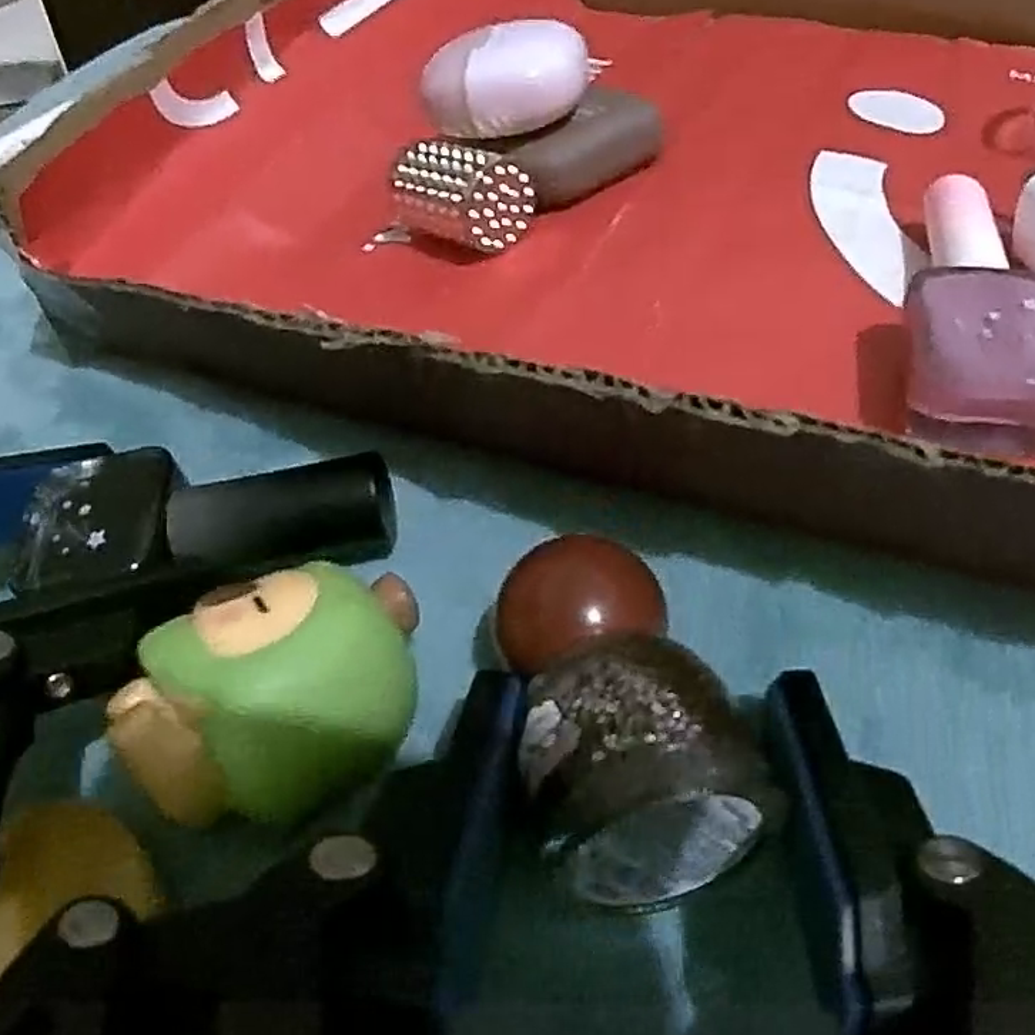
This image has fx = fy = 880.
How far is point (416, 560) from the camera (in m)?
0.16
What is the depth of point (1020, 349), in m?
0.15
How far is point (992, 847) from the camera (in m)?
0.11
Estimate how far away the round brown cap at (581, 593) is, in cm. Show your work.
Actual size ≈ 2.4 cm
Endpoints: (492, 621), (651, 572)
Size in the image = √((651 − 492)² + (621 − 572)²) = 166 px
Distance from the camera = focal length × actual size / size in the image = 880 × 2.4 / 166 = 12.7 cm
